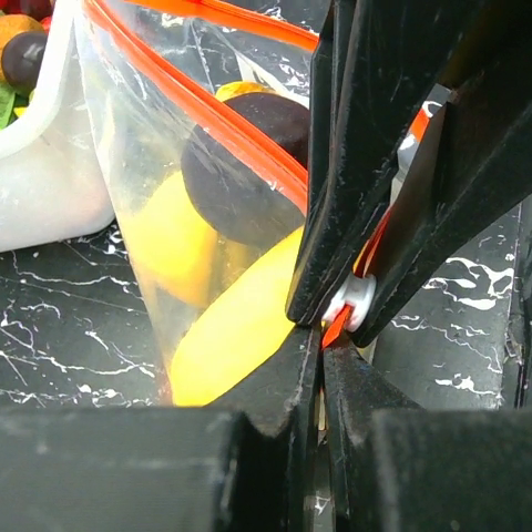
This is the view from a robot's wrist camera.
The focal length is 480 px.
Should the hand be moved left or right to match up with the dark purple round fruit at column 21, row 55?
Left.

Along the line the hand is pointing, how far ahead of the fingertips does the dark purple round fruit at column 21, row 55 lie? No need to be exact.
0.33 meters.

